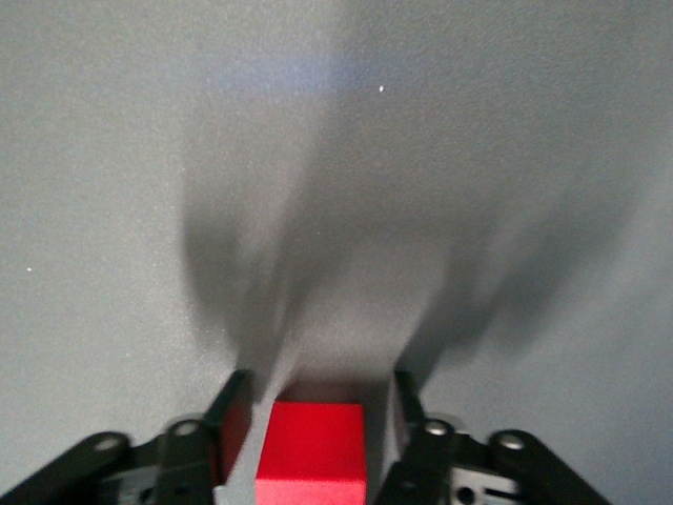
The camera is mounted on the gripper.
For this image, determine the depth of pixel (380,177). about 4.8 in
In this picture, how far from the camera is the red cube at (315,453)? about 5.0 in
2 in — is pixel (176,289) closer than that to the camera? nope
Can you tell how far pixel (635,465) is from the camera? about 6.5 in
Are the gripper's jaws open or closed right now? The gripper is open, with its two fingers apart.
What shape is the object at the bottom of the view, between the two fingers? It is shaped like a cube or block.
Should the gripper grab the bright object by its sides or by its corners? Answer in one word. Sides
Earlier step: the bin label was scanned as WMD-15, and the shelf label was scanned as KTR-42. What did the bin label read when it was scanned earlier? It read WMD-15.
